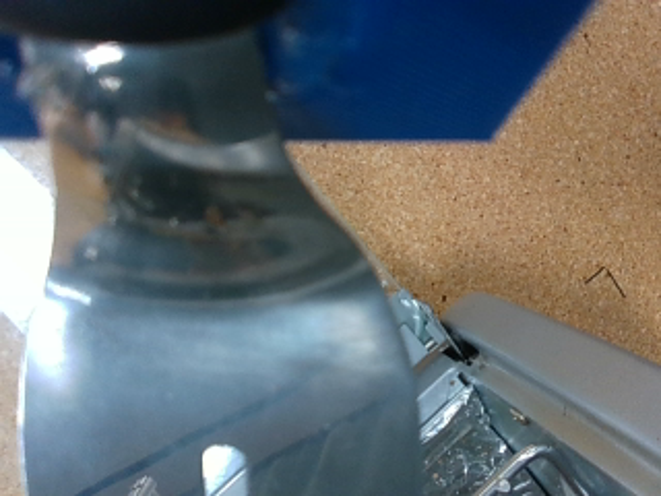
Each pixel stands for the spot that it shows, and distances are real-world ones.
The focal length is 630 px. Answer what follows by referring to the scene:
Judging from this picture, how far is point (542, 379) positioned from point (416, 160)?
0.141 metres

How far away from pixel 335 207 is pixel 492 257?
0.080m

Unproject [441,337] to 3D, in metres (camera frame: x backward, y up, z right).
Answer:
(-0.214, -0.031, 0.034)

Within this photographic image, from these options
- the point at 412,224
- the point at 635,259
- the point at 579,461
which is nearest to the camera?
the point at 579,461

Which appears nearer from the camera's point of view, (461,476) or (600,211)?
(461,476)

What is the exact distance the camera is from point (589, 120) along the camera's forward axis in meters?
0.303

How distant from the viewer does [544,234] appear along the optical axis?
30.3 centimetres

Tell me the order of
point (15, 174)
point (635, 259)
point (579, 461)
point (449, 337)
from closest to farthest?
1. point (579, 461)
2. point (449, 337)
3. point (15, 174)
4. point (635, 259)

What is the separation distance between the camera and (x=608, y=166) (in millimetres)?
308

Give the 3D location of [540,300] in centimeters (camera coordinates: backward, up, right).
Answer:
(-30.7, -2.7, 9.7)

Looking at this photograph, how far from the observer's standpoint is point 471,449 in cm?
20.9

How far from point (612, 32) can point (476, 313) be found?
0.177 m

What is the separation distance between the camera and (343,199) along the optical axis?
277mm

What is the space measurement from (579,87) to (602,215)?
0.063 m

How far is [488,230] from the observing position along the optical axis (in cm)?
29.6

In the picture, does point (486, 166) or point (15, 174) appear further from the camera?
point (486, 166)

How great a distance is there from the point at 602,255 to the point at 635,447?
0.194 meters

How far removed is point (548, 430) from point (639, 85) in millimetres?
215

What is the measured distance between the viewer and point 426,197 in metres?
0.286

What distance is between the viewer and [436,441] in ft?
0.667

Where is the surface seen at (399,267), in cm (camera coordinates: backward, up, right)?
(-28.7, -1.0, 2.7)

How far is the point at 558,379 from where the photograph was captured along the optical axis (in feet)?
0.524

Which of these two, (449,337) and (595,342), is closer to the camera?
(595,342)
